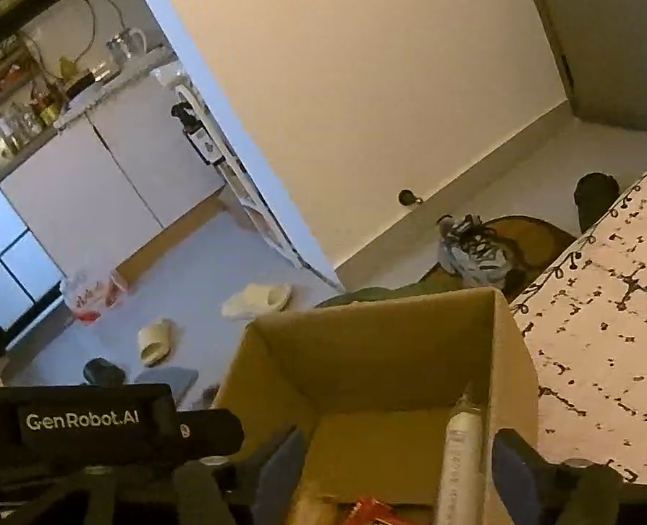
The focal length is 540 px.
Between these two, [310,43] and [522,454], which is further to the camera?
[310,43]

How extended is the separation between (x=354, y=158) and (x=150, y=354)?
0.847 m

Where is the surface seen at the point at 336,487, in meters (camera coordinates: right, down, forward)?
(0.006, 0.136, 0.308)

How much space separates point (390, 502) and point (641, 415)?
151 mm

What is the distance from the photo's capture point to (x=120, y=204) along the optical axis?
2.241 metres

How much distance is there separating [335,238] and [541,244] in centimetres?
49.5

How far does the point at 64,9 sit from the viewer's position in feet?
7.498

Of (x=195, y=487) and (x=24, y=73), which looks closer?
(x=195, y=487)

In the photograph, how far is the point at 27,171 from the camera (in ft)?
6.680

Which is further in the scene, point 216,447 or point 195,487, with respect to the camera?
point 216,447

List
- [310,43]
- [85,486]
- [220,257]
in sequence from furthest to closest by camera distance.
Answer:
[220,257]
[310,43]
[85,486]

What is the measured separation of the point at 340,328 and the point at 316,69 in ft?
3.313

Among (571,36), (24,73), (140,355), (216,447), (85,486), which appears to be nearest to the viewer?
(85,486)

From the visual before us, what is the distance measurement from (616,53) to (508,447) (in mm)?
1481

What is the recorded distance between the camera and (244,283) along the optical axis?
5.505 ft

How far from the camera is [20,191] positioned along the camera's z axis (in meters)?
2.049

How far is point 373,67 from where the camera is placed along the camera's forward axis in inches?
48.91

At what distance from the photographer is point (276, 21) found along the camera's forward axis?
1.124 meters

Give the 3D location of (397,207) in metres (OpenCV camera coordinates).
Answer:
(0.188, -0.143, 1.374)

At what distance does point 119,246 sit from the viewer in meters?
2.285

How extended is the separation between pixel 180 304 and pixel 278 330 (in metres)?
1.572

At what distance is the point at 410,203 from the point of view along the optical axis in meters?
1.364

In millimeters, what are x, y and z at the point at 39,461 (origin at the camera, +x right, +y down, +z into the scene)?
(-72, 47, 114)
